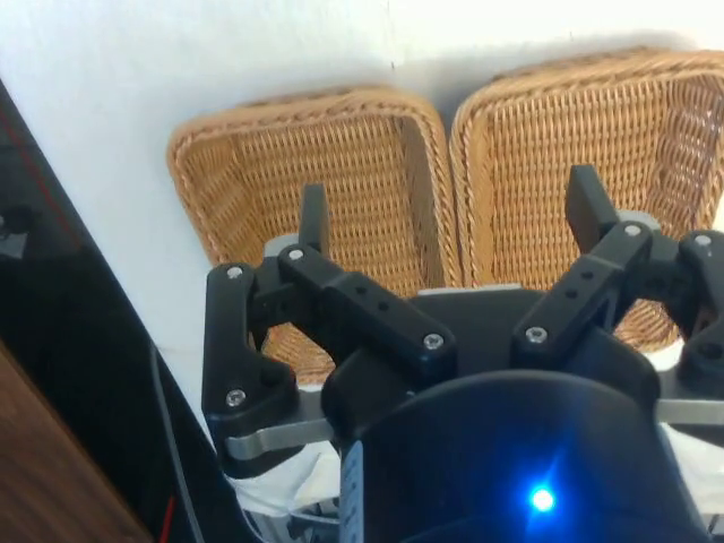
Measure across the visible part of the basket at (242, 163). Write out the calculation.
Real size ≈ 19.7 cm
Opposite edges: (191, 219), (450, 182)
Apparent size = √((450 − 191)² + (219 − 182)²) = 262 px
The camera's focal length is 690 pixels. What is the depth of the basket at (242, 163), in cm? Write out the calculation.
Distance from the camera = focal length × real size ÷ apparent size = 690 × 19.7 ÷ 262 = 51.9 cm
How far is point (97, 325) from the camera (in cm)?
157.1
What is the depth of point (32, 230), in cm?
165.6
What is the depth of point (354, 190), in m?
0.572
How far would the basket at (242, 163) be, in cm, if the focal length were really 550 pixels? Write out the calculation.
Distance from the camera = focal length × real size ÷ apparent size = 550 × 19.7 ÷ 262 = 41.4 cm
